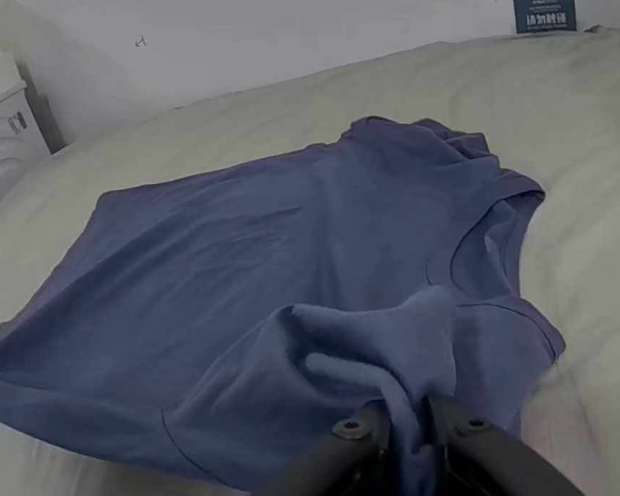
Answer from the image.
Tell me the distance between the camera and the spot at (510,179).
357 mm
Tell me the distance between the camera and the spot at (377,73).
860 mm
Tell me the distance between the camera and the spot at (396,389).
109 mm
